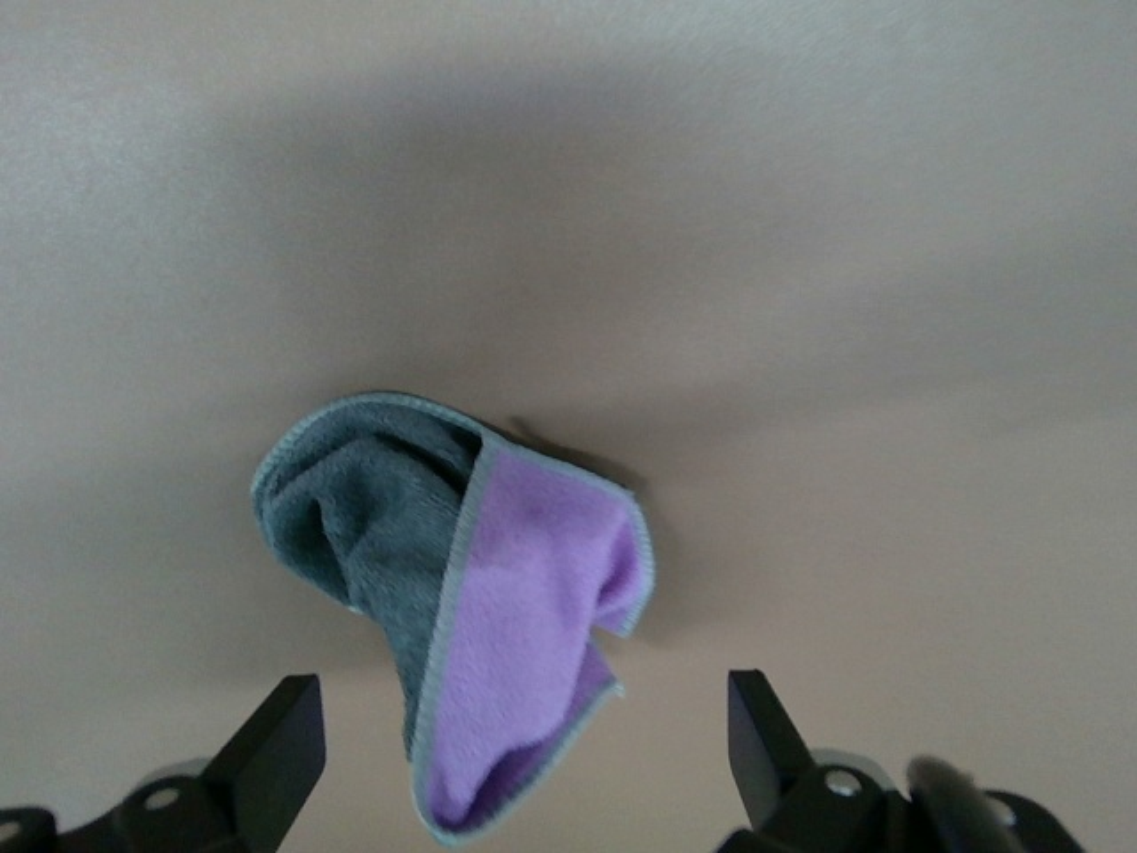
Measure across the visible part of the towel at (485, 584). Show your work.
Actual size: about 14.8 cm
Edges: (379, 393), (573, 741)
Apparent size = sqrt((573 - 379)^2 + (741 - 393)^2) = 398 px
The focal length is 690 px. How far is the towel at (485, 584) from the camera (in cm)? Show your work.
Depth = focal length * actual size / apparent size = 690 * 14.8 / 398 = 25.7 cm
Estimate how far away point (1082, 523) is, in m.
0.27
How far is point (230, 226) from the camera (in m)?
0.23
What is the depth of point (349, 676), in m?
0.33
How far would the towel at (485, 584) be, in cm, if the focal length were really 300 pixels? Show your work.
Depth = focal length * actual size / apparent size = 300 * 14.8 / 398 = 11.2 cm
